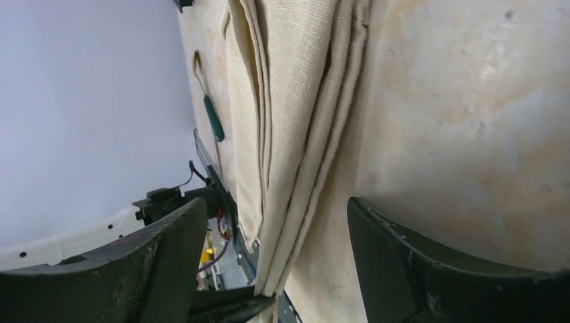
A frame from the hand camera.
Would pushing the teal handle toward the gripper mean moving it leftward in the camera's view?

No.

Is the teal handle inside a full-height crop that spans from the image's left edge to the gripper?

Yes.

